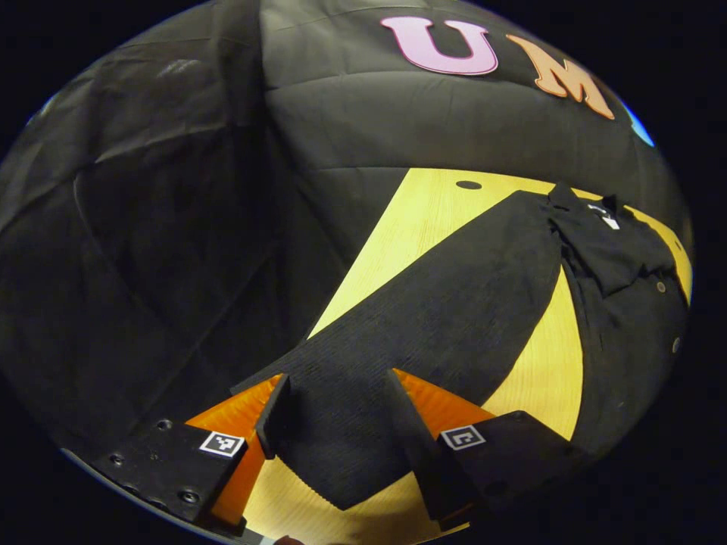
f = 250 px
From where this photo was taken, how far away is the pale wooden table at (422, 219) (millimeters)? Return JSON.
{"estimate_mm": 302}
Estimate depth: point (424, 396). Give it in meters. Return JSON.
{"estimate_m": 0.097}
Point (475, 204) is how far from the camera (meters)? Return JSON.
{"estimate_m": 0.338}
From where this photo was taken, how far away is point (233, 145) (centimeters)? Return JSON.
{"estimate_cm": 43.2}
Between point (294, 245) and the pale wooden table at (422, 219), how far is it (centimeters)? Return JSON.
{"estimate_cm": 52.7}
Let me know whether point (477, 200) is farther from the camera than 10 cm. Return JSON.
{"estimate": true}
